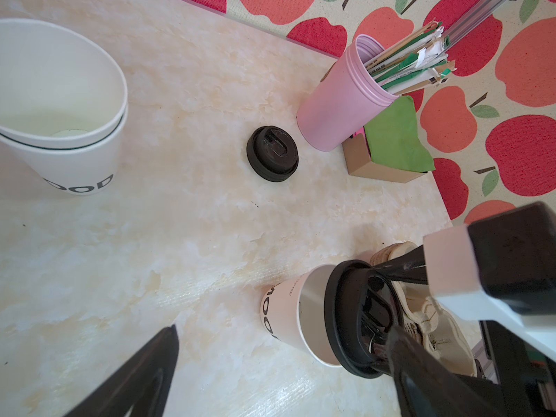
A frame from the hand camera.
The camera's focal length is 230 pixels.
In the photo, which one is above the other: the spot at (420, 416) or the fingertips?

In the photo, the fingertips are above the spot at (420, 416).

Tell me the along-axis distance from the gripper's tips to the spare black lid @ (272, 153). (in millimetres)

That'd be 294 millimetres.

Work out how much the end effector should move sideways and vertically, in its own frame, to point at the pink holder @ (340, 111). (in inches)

It's 3.7 inches right and 1.6 inches up.

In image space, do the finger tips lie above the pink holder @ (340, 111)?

No.

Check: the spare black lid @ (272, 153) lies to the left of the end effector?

yes

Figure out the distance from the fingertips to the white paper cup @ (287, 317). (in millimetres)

About 146 millimetres straight-line.

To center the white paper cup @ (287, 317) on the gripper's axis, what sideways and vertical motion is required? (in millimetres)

You'd move 5 millimetres right and 109 millimetres down.

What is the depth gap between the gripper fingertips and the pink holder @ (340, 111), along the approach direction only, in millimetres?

Close to 343 millimetres.

